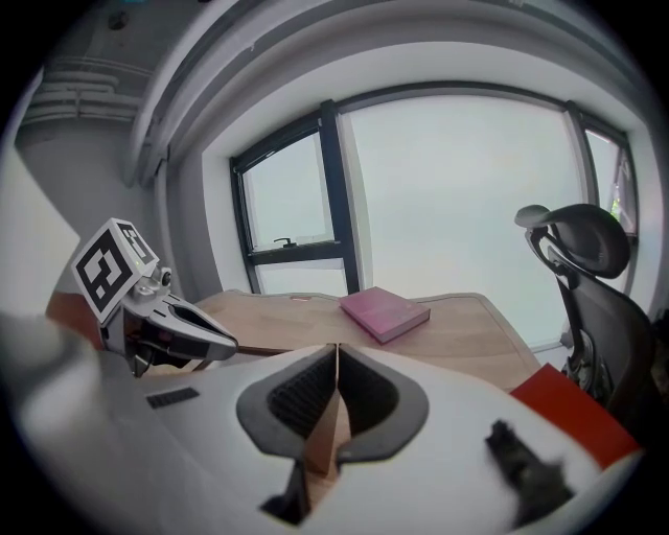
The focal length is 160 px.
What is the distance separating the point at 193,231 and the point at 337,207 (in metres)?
1.226

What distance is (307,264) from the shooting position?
1082 millimetres

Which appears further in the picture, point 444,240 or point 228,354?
point 444,240

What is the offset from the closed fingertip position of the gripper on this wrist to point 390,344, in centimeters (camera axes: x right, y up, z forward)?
(12.3, -11.6, 20.6)

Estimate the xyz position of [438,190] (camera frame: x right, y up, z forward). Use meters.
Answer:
(0.536, 0.401, 0.703)

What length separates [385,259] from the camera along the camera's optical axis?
2.972 feet

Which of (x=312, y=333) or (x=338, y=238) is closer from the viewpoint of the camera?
(x=312, y=333)

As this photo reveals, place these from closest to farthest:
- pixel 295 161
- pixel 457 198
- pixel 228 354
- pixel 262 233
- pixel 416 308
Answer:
pixel 228 354
pixel 416 308
pixel 457 198
pixel 295 161
pixel 262 233

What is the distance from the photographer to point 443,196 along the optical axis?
0.701 meters

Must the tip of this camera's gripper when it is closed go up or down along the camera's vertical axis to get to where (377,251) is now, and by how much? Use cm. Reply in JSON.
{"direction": "up", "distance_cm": 14.3}

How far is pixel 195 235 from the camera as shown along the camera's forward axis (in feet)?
3.411

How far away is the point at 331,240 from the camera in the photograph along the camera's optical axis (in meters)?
0.942

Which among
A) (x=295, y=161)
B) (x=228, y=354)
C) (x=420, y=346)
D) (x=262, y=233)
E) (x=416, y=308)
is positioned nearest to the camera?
(x=228, y=354)

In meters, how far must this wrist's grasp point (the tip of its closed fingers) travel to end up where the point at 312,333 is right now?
0.324

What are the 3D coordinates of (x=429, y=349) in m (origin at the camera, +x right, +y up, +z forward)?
(0.187, -0.169, 0.272)

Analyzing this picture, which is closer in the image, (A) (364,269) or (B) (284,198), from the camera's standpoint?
(A) (364,269)

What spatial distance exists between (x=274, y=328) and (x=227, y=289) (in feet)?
2.962

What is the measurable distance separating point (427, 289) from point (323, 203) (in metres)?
0.823

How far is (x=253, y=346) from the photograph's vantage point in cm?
36.3

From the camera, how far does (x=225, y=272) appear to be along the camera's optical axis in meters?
1.059

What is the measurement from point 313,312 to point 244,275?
0.987 m

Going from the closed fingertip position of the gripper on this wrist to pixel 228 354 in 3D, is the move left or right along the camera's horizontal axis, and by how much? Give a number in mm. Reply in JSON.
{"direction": "left", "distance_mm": 117}

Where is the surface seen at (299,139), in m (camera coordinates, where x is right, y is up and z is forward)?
(-0.244, 0.827, 0.849)

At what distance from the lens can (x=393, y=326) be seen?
1.066ft

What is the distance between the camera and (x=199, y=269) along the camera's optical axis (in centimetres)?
113.7

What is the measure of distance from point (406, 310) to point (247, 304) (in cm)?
66.9

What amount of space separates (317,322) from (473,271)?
877mm
